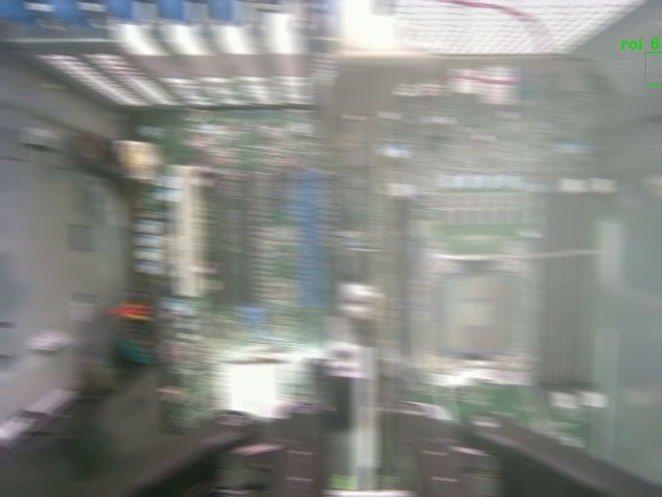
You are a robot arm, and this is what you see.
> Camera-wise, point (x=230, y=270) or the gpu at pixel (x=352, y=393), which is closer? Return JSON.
{"result": "gpu at pixel (x=352, y=393)"}
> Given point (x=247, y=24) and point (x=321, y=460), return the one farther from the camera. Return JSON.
{"result": "point (x=247, y=24)"}
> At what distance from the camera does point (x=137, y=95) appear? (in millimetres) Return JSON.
{"result_mm": 237}
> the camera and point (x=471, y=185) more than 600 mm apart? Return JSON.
{"result": false}
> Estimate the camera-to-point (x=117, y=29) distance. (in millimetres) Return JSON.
{"result_mm": 164}
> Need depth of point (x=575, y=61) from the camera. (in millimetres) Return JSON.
{"result_mm": 242}
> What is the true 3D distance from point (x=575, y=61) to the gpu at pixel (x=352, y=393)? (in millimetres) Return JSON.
{"result_mm": 244}
